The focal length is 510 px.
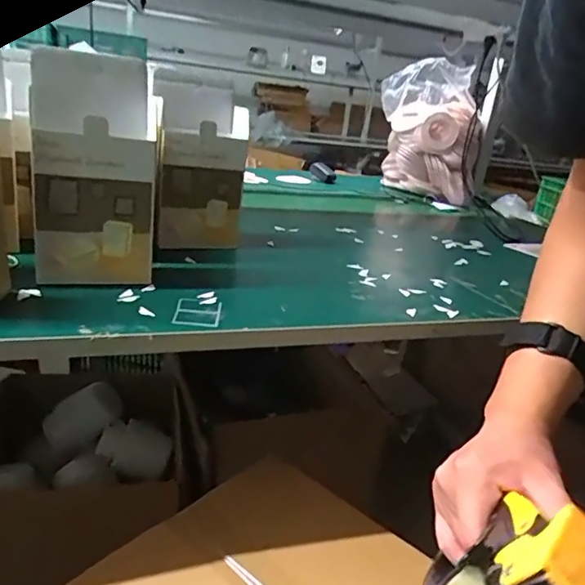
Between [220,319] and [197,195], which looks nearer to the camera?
[220,319]

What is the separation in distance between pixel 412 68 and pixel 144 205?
1.099 metres

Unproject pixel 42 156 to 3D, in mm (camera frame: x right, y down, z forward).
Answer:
(-246, -134, 500)

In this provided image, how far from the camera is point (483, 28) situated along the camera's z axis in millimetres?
1214

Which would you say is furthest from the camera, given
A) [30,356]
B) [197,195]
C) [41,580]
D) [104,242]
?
[41,580]

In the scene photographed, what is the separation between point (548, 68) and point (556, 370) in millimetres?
219

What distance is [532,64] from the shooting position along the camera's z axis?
35.7 centimetres

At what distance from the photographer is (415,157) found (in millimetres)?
1466

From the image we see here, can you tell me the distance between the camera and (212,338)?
0.481m

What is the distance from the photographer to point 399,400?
144.6cm

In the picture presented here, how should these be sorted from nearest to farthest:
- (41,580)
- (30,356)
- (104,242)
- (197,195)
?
(30,356), (104,242), (197,195), (41,580)

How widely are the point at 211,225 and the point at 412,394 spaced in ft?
3.120

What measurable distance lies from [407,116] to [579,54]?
1171 mm

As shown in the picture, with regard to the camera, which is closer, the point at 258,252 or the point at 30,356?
the point at 30,356

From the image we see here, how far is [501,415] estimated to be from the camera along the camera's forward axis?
38.1 centimetres

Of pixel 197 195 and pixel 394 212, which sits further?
pixel 394 212

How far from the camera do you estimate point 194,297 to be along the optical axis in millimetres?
555

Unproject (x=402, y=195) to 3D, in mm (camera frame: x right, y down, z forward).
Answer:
(310, -273, 1432)

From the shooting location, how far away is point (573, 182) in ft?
1.458

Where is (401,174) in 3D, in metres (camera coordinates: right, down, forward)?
(0.316, -0.342, 1.474)

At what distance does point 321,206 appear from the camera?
135.2 cm

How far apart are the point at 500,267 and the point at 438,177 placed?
12.91 inches

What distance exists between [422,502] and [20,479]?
0.953 metres
